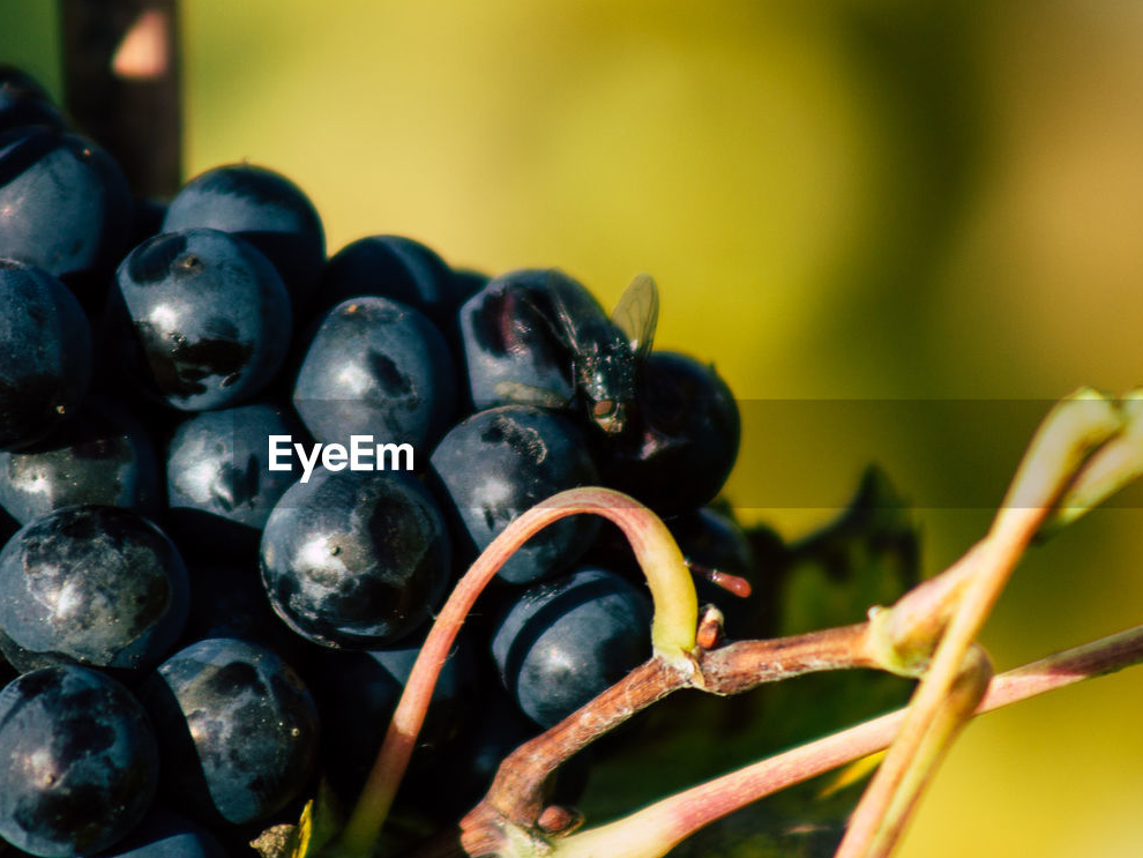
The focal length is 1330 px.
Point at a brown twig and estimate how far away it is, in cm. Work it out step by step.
Position in the image: (635, 698)
Edges: (461, 822), (866, 624)
Span in pixels = √((866 - 461)² + (822 - 624)²) = 451 px
Physical span ≈ 3.0 cm
Depth = focal length · physical span / span in pixels = 1330 · 3.0 / 451 = 8.8 cm
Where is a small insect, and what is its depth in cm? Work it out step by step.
Position in the image: (604, 344)
Edges: (581, 286), (618, 431)
Span in pixels = √((618 - 581)² + (431 - 286)²) = 150 px
Physical span ≈ 1.2 cm
Depth = focal length · physical span / span in pixels = 1330 · 1.2 / 150 = 10.6 cm
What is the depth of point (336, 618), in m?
0.094
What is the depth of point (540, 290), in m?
0.110
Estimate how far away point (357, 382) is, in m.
0.101
